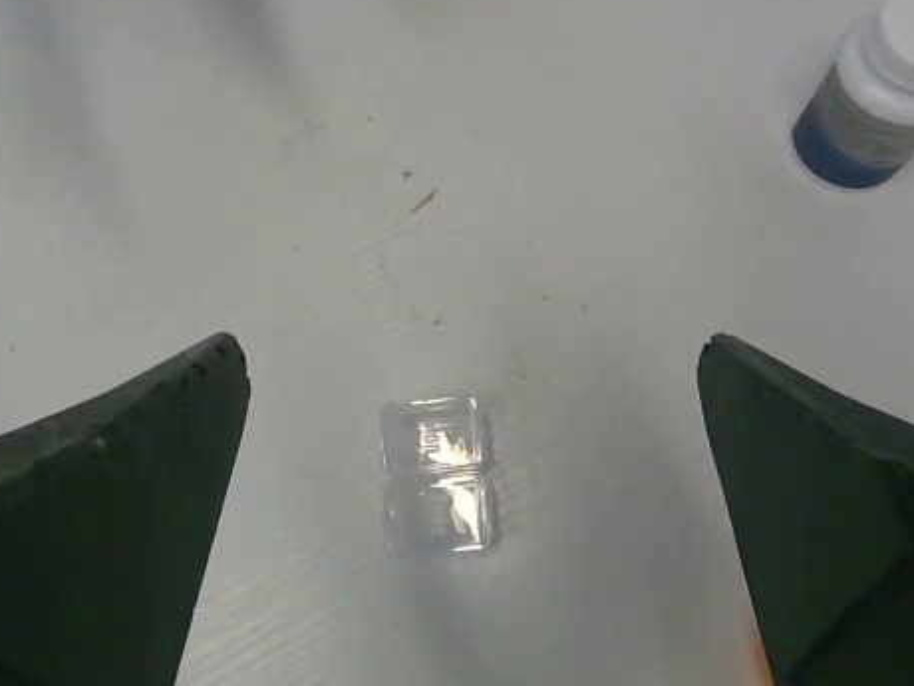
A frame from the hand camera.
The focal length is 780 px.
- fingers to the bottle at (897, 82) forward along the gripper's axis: 14.3 cm
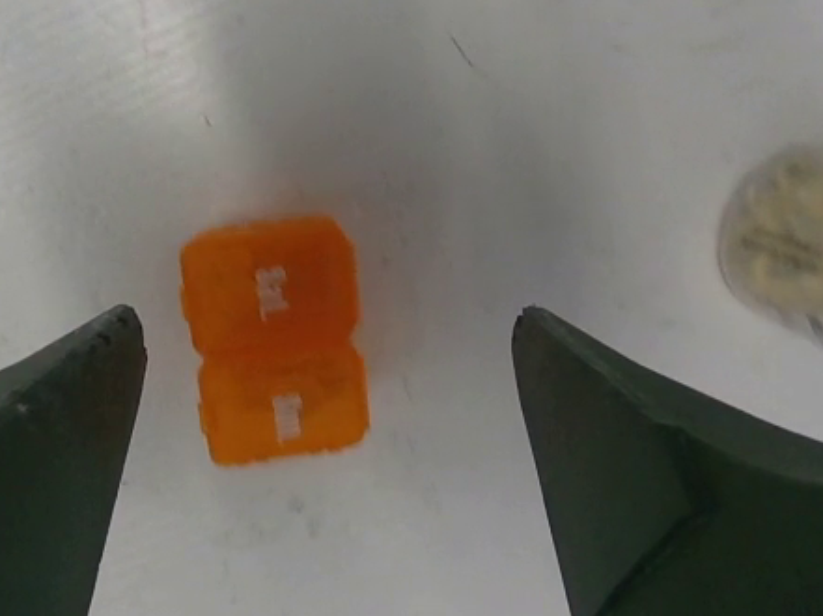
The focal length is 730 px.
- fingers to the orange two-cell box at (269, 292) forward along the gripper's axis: 1.6 cm
